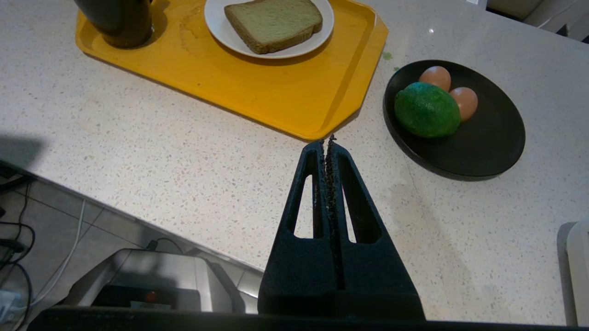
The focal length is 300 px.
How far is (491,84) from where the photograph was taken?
0.441m

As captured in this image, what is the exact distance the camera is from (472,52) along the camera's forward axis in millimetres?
496

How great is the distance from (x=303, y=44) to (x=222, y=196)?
262 mm

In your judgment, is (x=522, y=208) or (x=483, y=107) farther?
(x=483, y=107)

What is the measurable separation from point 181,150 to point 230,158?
62 millimetres

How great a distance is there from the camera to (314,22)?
450mm

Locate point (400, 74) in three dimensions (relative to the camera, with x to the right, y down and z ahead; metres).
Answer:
(0.157, -0.135, 0.434)

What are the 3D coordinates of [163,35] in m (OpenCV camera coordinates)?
(-0.198, -0.196, 0.443)

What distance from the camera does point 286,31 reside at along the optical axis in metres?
0.437

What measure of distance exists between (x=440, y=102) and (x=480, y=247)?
0.178 metres

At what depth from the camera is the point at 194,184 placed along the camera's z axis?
1.129ft

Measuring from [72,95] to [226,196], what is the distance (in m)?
0.249

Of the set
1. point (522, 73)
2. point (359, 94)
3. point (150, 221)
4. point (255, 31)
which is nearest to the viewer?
point (150, 221)

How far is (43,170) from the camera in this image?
334 mm

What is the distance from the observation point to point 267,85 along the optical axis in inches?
16.46

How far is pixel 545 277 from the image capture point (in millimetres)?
334

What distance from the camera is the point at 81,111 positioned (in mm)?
372

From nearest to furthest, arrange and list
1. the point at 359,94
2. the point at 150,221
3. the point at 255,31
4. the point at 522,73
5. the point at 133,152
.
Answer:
the point at 150,221 → the point at 133,152 → the point at 359,94 → the point at 255,31 → the point at 522,73

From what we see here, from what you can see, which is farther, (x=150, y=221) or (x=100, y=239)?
(x=100, y=239)

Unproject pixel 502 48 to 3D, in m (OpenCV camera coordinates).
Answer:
(0.365, -0.205, 0.509)

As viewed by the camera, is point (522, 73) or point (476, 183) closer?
point (476, 183)

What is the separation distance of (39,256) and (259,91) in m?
1.153

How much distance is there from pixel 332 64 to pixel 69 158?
370 mm
